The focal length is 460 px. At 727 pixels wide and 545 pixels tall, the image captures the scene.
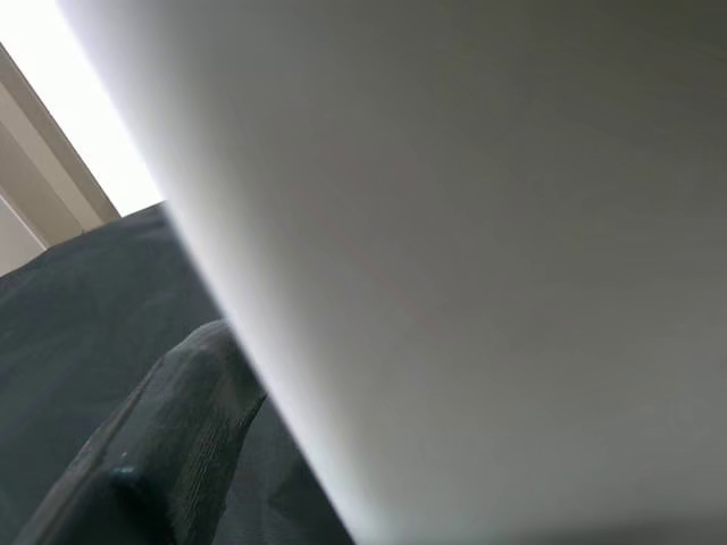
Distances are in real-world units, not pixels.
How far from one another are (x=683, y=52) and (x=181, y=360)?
7.8 cm

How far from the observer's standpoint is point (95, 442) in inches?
2.42

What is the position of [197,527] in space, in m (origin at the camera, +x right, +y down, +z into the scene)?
(-0.026, 0.038, 0.068)

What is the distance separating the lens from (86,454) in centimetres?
6.0

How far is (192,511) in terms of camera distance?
0.07m

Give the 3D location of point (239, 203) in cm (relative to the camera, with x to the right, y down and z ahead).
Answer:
(-2.2, -1.1, 7.7)

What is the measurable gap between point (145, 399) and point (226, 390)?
1.2cm

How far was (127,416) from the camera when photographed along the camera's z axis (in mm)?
63

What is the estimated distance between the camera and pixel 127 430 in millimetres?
61

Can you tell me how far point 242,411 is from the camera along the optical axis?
0.08 metres

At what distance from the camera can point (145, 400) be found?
0.07m

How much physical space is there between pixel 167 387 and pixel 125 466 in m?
0.01

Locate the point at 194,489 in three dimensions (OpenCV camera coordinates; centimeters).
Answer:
(-2.5, 3.2, 6.7)

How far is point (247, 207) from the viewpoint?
0.247 feet

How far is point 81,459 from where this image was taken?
6.0 cm

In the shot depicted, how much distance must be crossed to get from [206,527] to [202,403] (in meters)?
0.02
